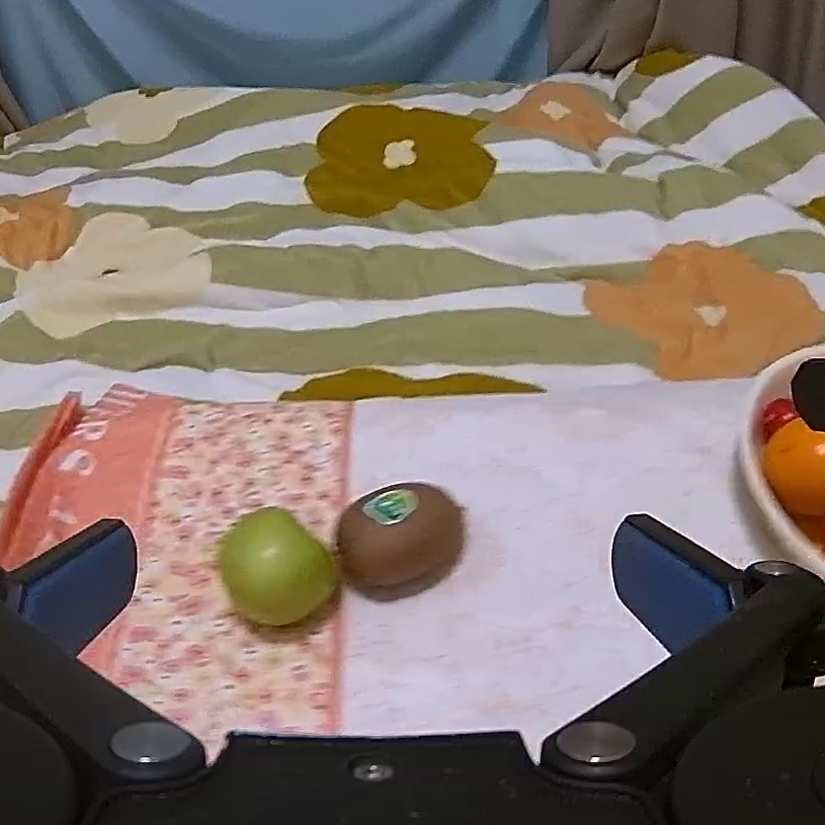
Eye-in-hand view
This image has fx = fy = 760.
In an unmirrored copy of the camera image, which side of the brown kiwi would the green apple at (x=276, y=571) appear on: right or left?
Answer: Left.
If this shot were displayed unmirrored, unlike a selfie preview, is the green apple on the right or left of the brown kiwi?
Answer: Left.
